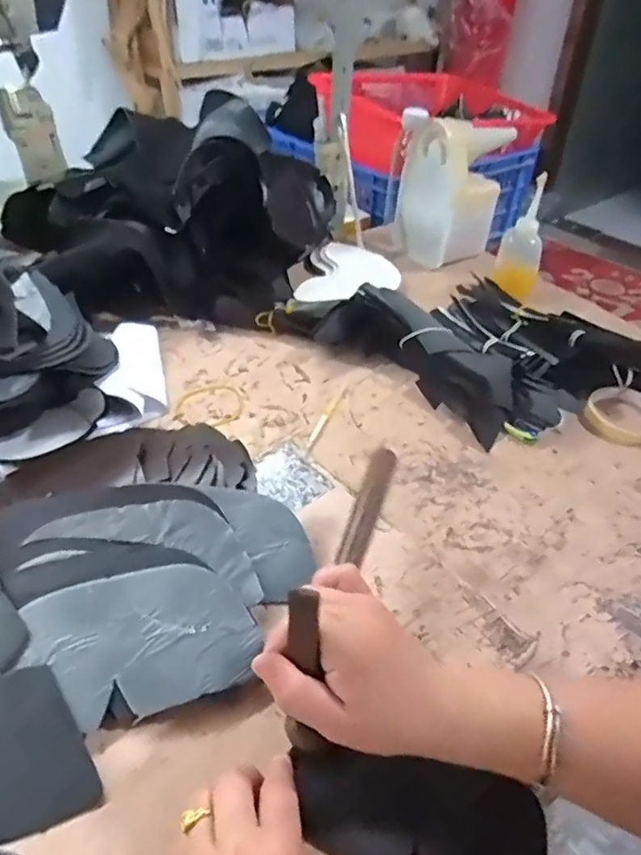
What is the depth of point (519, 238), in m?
0.812
